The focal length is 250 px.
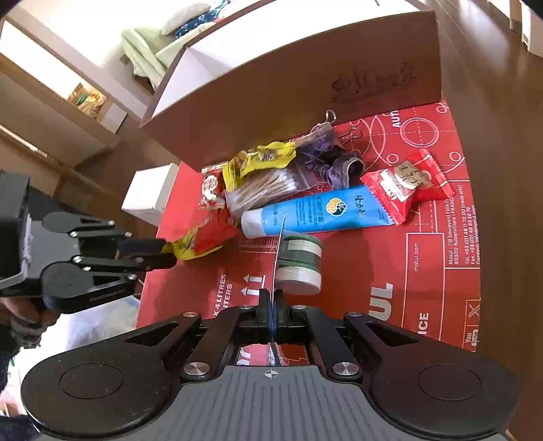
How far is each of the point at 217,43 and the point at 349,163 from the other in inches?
13.99

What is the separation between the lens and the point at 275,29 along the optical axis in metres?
0.32

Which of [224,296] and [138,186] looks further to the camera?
[138,186]

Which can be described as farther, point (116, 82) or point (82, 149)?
point (82, 149)

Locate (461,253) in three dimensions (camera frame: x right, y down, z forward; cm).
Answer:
(15.0, 1.5, 15.8)

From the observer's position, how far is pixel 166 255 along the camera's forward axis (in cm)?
24.6

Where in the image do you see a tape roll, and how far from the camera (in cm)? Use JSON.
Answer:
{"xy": [300, 265], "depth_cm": 14.0}

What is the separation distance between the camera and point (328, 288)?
0.20 metres

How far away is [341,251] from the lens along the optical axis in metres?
0.21

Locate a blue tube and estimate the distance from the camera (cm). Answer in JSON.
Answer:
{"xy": [316, 212], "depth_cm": 21.4}

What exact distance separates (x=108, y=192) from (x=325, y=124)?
7.862 feet

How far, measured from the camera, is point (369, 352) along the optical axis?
65 millimetres

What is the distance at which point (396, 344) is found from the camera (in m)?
0.07

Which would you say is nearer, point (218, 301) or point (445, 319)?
point (445, 319)

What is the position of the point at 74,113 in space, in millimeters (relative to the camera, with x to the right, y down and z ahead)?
(-2060, -1279, 1834)

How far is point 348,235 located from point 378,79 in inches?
6.03

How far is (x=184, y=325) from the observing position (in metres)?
0.08

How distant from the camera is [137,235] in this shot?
146.3 cm

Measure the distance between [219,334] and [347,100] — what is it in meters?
0.24
